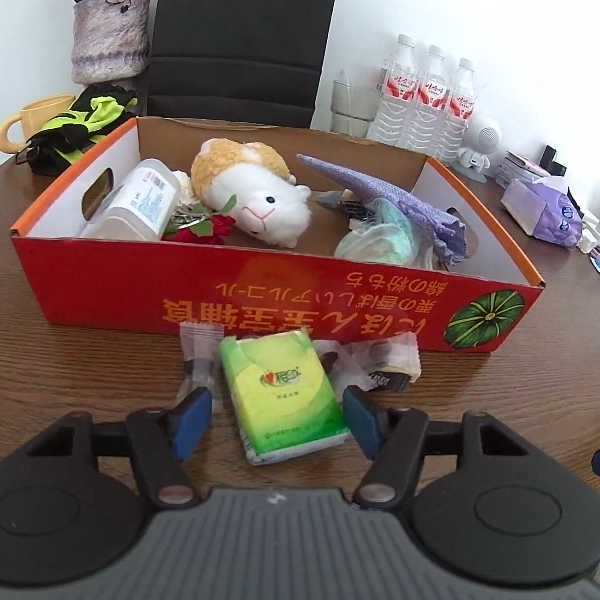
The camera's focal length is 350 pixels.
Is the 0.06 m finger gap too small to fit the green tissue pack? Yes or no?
No
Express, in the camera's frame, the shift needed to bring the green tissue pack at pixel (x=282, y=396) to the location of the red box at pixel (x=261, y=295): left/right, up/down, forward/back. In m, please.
0.011 m left / 0.049 m up / 0.013 m forward
